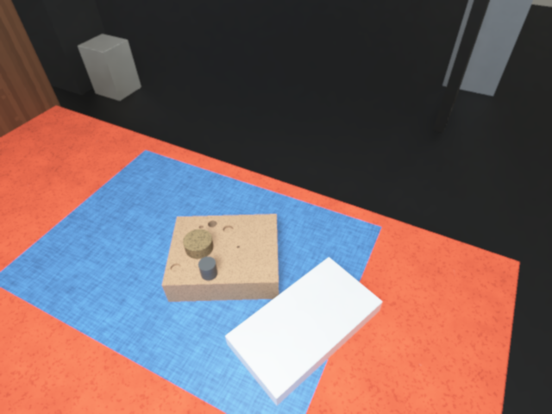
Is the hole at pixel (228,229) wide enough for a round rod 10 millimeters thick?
Yes
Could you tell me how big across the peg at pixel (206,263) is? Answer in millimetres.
28 millimeters
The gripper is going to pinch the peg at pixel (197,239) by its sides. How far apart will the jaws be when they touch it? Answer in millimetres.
49 millimeters
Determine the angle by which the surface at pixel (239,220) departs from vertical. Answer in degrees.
90°
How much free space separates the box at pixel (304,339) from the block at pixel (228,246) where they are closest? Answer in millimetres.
8 millimeters
